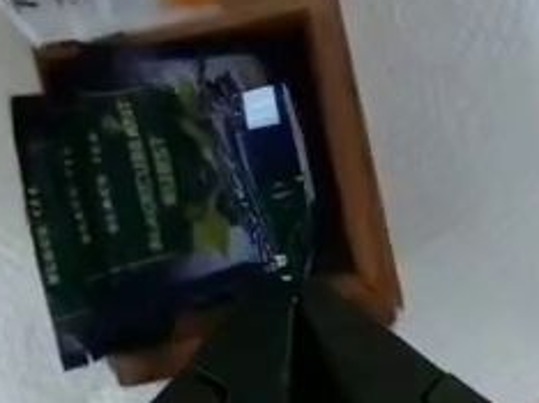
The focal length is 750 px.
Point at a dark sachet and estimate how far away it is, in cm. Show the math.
Position in the image: (162, 153)
Endpoints: (28, 220), (304, 155)
Size in the image = √((304 - 28)² + (220 - 155)²) = 284 px
Real size ≈ 7.4 cm
Depth = focal length · real size / size in the image = 750 · 7.4 / 284 = 19.5 cm
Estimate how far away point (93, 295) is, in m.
0.175
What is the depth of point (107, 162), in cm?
17.7
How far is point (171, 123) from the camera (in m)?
0.186
